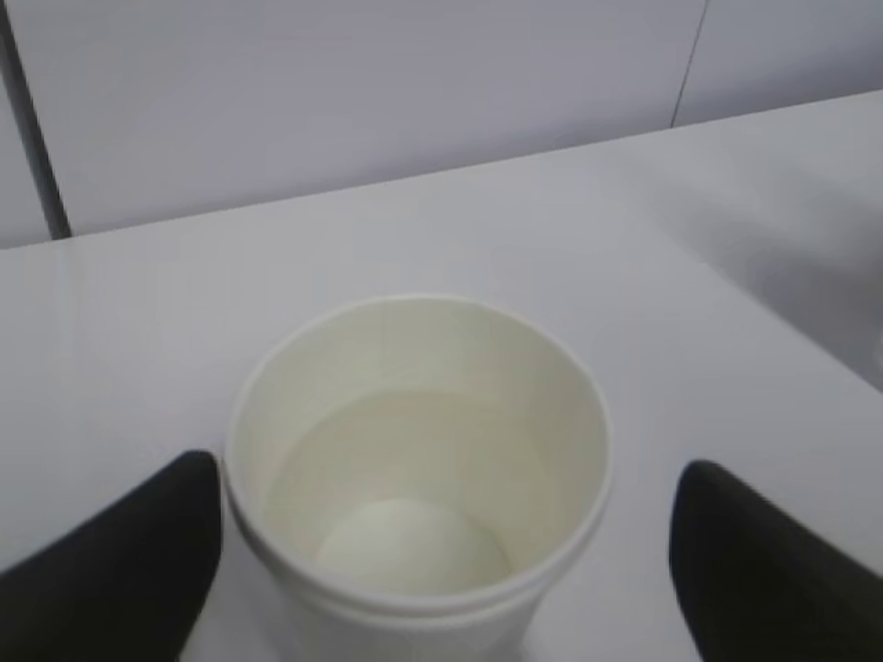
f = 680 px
Tell me the gap between the fingertips and the cup located at (384,531). Reply in plain English.

The distance separating the cup located at (384,531) from the fingertips is 0.083 m.

